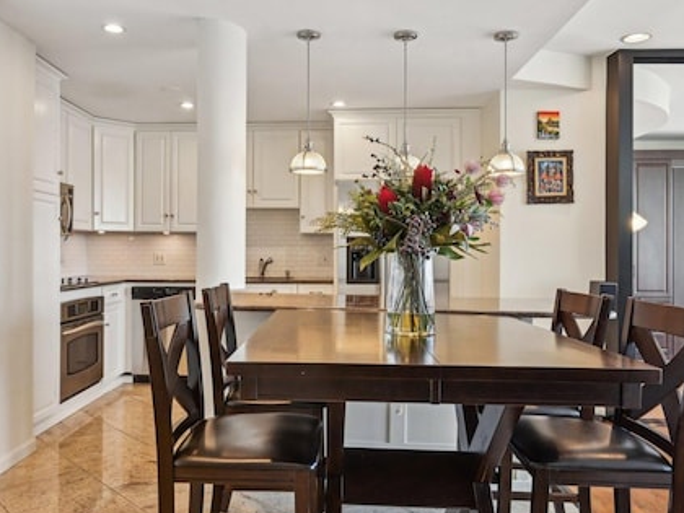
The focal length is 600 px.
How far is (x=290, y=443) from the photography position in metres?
1.71

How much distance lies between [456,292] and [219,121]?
109 inches

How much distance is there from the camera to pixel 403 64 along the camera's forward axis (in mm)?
3906

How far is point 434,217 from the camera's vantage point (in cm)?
189

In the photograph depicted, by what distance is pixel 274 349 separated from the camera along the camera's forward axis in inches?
62.8

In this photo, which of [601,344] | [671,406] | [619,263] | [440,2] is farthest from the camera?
[619,263]

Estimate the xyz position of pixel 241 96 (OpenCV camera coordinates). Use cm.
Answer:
(-55, -86, 325)

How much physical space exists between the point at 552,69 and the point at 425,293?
295cm

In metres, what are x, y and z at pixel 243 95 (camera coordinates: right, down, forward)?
(-0.54, -0.88, 3.26)

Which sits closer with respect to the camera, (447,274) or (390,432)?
(390,432)

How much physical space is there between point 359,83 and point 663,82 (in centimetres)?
246

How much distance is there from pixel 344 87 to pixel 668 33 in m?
2.08

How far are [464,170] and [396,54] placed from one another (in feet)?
6.65

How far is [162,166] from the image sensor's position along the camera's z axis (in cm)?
563

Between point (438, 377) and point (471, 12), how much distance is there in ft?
7.50

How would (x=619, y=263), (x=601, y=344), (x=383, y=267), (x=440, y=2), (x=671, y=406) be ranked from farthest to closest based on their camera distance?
(x=383, y=267), (x=619, y=263), (x=440, y=2), (x=601, y=344), (x=671, y=406)

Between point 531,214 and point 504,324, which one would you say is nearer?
point 504,324

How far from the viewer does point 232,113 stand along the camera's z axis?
3.22 meters

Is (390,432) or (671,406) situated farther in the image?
(390,432)

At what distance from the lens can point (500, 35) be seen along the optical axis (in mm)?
3391

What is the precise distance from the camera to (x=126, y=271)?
5.85 metres

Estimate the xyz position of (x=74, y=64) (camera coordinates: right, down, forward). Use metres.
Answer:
(-1.74, -1.25, 3.83)

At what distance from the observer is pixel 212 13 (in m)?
3.04
